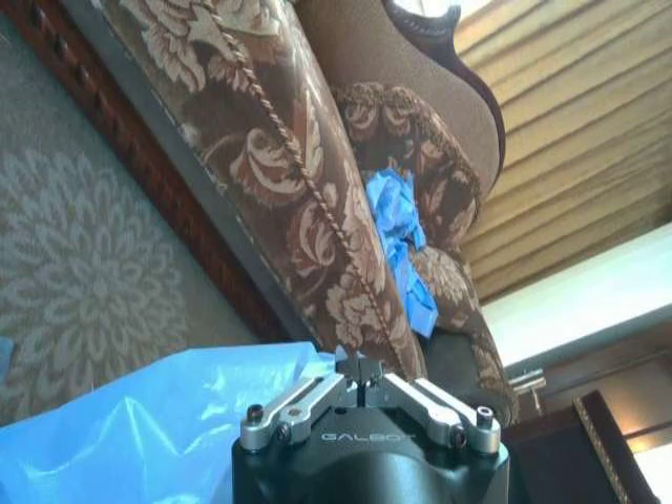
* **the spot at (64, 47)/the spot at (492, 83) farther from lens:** The spot at (492, 83)
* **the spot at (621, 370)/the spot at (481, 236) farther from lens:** The spot at (481, 236)
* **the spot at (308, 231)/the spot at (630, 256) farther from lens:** The spot at (630, 256)
